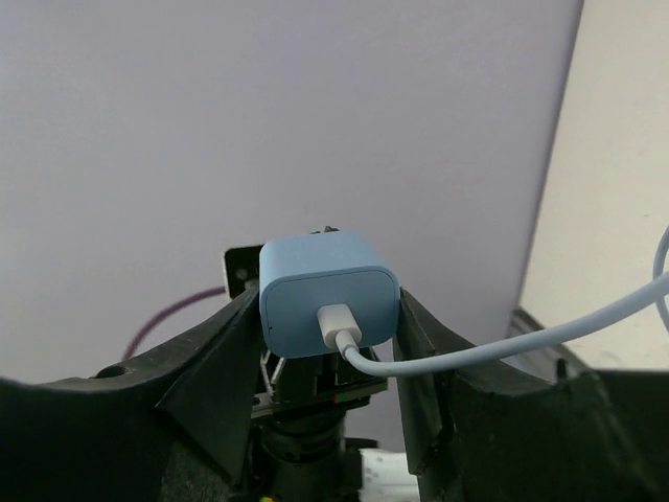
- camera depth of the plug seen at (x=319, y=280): 12.2 centimetres
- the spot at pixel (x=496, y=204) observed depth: 62.5 centimetres
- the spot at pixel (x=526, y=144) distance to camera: 60.5 centimetres
